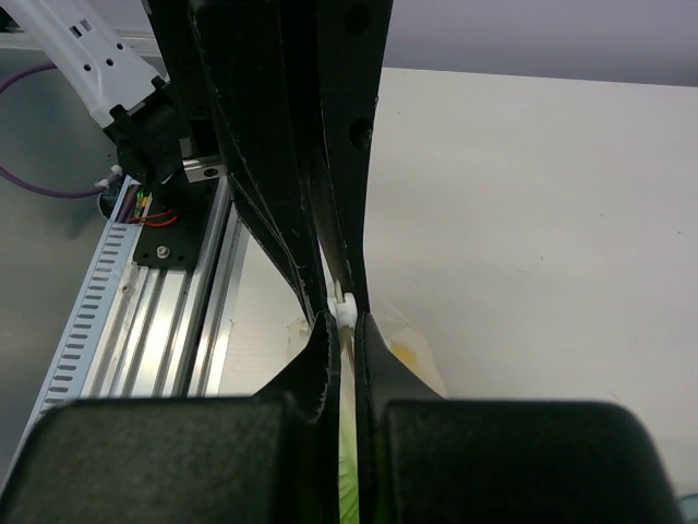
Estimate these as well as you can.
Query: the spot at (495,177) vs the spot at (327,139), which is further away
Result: spot at (495,177)
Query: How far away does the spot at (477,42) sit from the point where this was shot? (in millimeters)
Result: 646
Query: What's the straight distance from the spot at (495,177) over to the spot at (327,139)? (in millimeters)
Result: 464
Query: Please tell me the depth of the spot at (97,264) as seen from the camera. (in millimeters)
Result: 473
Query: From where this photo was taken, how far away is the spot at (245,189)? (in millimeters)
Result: 143
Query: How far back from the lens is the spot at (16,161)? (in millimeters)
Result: 543
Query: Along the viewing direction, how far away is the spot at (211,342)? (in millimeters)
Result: 438
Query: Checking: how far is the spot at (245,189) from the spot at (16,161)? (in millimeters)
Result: 574
